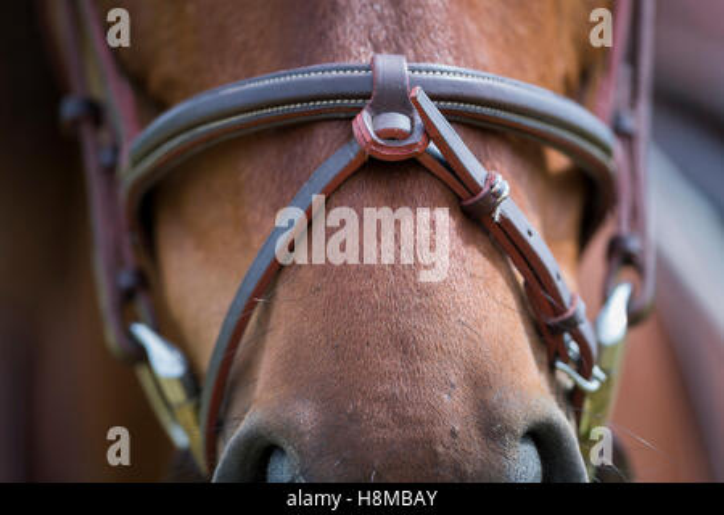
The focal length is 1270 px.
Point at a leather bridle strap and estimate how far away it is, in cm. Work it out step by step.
Pixel: (353, 98)
Edges: (160, 118), (613, 137)
Span in the image = sqrt((613 - 160)**2 + (137 - 118)**2) = 453 px
True span ~ 19.0 cm
Distance from the camera = focal length * true span / span in the image = 1270 * 19.0 / 453 = 53.3 cm
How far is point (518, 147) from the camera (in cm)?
54.7
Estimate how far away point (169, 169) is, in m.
0.57
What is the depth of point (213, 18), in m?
0.56
